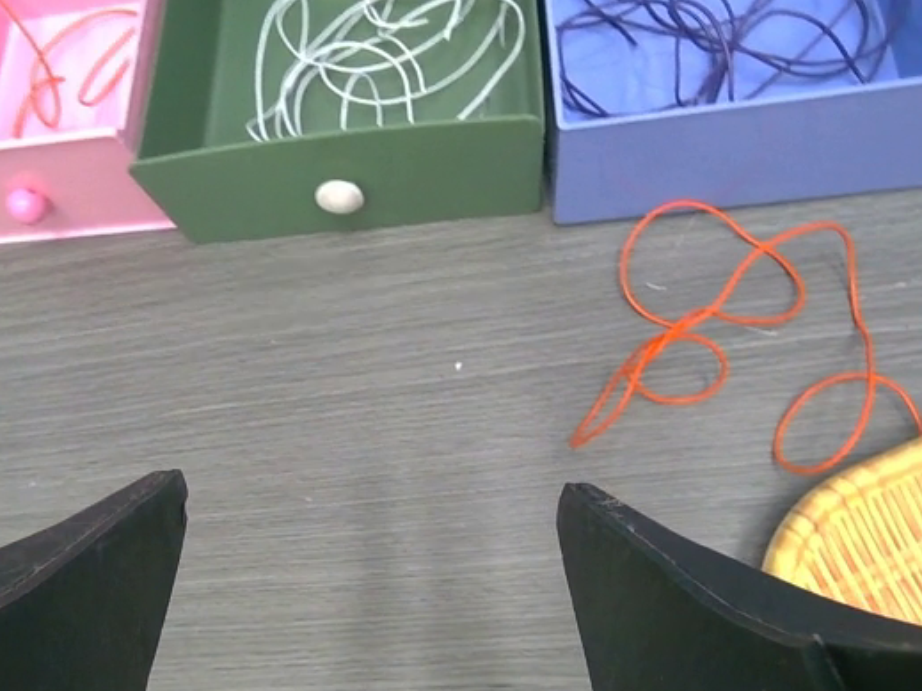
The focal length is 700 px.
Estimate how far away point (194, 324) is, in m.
0.35
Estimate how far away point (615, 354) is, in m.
0.31
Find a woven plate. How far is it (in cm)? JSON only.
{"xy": [862, 542], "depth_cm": 24.8}
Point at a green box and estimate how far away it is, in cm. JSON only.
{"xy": [230, 187], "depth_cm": 32.0}
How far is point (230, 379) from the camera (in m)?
0.34
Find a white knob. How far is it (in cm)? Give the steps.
Pixel: (340, 198)
Endpoints: (315, 197), (363, 197)
Span in the image = 363 - 315 = 48 px
Real span ~ 2.2 cm
Depth = focal length * real span / span in the image = 700 * 2.2 / 48 = 32.1 cm
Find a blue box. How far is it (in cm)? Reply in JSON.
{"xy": [842, 135], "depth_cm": 26.7}
